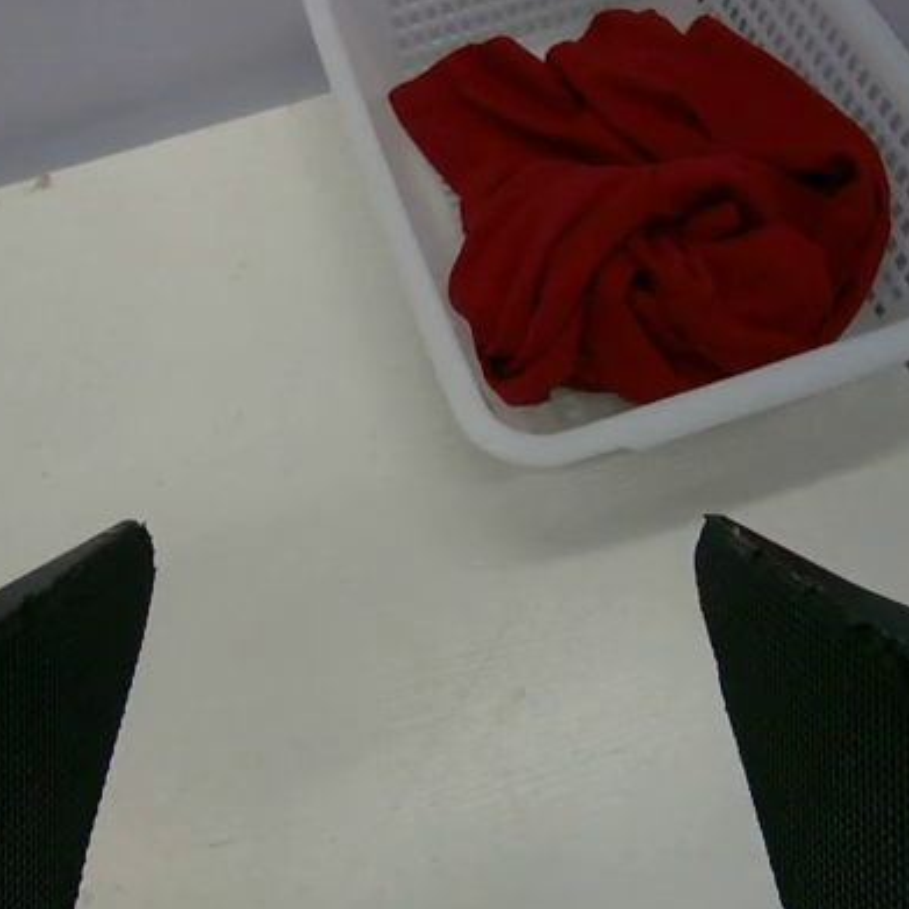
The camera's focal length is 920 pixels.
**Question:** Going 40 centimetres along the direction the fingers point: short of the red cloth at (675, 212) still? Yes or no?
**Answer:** no

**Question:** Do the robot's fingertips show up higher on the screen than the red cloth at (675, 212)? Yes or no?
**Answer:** no

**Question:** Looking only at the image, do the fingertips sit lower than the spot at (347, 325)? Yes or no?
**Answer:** yes

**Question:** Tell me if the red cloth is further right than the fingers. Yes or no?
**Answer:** yes

